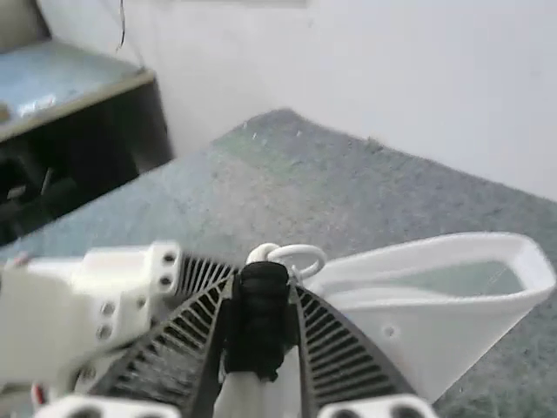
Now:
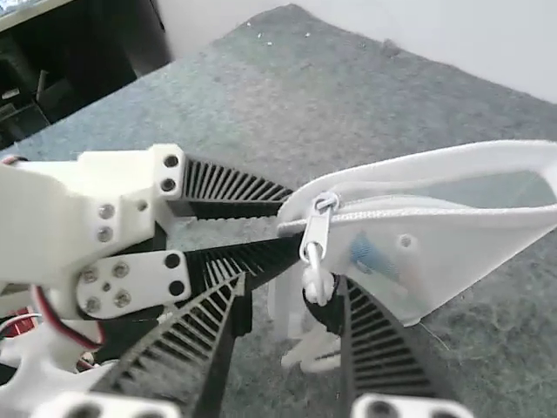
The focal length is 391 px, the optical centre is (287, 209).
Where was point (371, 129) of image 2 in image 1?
[359, 219]
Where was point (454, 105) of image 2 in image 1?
[436, 196]
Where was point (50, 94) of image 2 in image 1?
[55, 190]
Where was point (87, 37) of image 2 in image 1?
[95, 138]
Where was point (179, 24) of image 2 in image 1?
[181, 126]
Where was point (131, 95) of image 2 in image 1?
[133, 192]
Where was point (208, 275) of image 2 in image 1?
hidden
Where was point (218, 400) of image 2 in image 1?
on the gripper
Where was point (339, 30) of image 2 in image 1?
[326, 130]
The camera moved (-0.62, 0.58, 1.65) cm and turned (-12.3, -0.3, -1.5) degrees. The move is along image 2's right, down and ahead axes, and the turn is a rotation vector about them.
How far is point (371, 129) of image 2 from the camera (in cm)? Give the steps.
Same point in image 1: (359, 219)
Lens distortion: small
Without the rotation = (359, 219) rotated by (12.3, 0.3, 1.5) degrees = (363, 136)
Shift in x = 363 - 371 = -8 px, too small to triangulate
Estimated depth ≈ 49.5 cm
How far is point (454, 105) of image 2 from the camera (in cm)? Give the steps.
Same point in image 1: (436, 196)
Lens distortion: small
Without the rotation = (436, 196) rotated by (12.3, 0.3, 1.5) degrees = (444, 114)
Shift in x = 444 - 454 = -10 px
Pixels from centre = 444 - 287 = 157 px
Depth = (focal length × move right - pixels from centre × move ahead) / shift = (391 × (-0.62) - 157 × 1.65) / (-10) = (-242.42 - 259.05) / (-10) = -501.47 / (-10) = 50.1 cm
